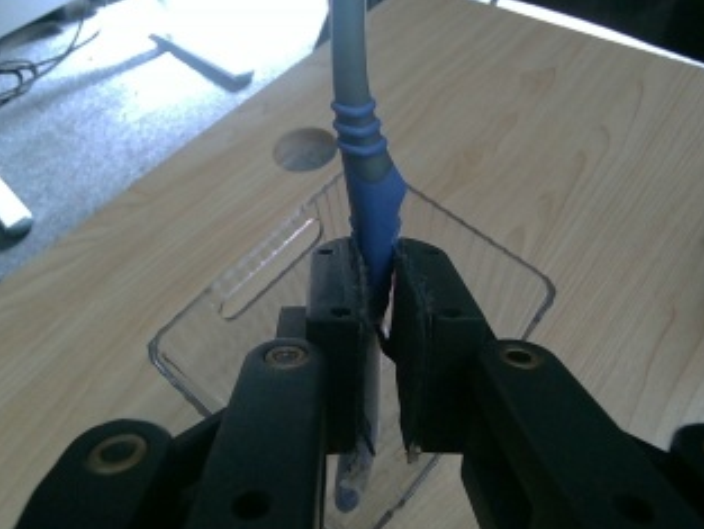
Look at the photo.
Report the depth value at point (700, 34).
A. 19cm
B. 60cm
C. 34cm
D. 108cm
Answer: D.
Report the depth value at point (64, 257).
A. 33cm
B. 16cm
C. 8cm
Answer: A.
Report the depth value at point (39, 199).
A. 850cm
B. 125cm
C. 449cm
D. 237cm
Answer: B.
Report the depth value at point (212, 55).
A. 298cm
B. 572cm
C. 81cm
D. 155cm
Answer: D.
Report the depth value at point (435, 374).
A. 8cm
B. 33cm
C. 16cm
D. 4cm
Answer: A.
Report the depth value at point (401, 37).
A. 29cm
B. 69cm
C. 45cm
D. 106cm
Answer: C.
